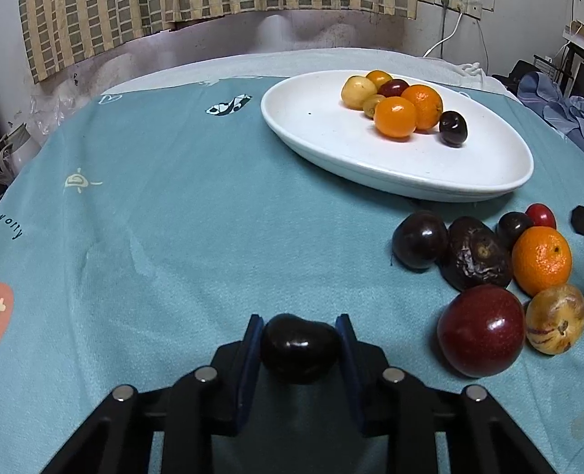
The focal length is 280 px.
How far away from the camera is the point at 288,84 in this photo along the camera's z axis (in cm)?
26.4

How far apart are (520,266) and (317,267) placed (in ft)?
0.393

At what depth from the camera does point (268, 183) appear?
0.193m

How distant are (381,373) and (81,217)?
20.7 centimetres

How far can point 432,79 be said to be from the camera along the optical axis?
1.285 ft

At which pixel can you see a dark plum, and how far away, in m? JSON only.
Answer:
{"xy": [301, 349], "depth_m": 0.095}

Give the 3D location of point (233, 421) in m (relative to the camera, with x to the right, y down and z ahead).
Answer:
(-0.015, 0.047, 0.059)

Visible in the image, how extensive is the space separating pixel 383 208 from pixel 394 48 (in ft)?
3.522

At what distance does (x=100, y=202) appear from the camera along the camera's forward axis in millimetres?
186

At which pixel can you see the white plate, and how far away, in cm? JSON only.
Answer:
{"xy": [321, 130], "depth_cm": 24.0}

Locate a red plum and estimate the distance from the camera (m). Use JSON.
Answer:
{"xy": [481, 331], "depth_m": 0.088}

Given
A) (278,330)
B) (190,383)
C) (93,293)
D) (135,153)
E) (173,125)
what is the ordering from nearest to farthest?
(190,383), (278,330), (93,293), (135,153), (173,125)

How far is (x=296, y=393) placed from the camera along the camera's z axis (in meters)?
0.103

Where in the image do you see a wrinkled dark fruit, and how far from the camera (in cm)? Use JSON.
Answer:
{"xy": [477, 253], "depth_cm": 12.4}

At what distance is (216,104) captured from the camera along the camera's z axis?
29.9 cm

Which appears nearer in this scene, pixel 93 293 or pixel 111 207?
pixel 93 293

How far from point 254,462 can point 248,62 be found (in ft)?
1.842

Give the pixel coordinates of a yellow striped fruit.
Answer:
(556, 319)

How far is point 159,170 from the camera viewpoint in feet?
0.700

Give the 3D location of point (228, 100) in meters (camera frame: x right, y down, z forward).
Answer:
(-0.076, -0.164, 0.303)

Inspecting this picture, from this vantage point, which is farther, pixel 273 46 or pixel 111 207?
pixel 273 46

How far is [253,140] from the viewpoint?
9.24 inches
